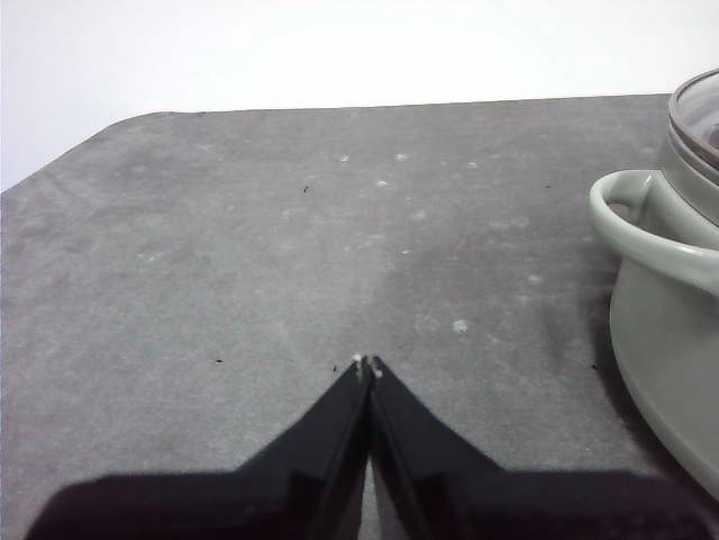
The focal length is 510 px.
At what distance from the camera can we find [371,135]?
2.067 ft

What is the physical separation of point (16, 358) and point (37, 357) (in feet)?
0.047

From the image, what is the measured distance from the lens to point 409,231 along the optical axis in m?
0.427

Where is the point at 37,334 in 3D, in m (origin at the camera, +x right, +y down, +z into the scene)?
(-0.224, 0.043, 0.348)

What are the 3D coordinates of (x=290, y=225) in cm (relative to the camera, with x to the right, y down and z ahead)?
(-6.9, -4.0, 45.0)

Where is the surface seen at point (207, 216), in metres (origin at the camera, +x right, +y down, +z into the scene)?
(-0.150, -0.051, 0.477)

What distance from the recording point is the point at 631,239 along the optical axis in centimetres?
17.0

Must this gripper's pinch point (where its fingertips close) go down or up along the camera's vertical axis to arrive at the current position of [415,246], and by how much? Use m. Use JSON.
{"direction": "up", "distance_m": 0.046}

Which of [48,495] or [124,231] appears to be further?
[124,231]

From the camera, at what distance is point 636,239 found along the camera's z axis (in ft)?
0.552

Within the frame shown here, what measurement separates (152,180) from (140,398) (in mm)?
336

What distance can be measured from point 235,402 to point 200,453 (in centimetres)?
3.4

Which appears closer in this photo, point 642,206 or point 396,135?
point 642,206

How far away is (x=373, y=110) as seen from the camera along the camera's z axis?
714mm

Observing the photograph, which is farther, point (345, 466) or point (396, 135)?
point (396, 135)

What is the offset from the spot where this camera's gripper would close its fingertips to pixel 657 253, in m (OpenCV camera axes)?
(0.093, -0.032, 0.032)

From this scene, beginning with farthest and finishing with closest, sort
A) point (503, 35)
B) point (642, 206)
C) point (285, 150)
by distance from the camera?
1. point (503, 35)
2. point (285, 150)
3. point (642, 206)

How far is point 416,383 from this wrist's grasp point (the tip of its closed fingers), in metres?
0.160

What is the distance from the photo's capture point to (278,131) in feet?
2.199

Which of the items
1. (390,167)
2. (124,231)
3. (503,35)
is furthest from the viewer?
(503,35)

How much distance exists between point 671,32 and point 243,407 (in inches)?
27.78

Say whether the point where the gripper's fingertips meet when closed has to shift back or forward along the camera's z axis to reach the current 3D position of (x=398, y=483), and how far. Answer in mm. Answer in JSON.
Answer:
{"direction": "back", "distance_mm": 50}

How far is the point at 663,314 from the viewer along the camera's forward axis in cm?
20.0

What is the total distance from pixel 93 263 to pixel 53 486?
218 mm

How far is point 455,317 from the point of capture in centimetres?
32.9

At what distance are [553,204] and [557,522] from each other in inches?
16.84

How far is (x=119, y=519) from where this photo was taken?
0.052m
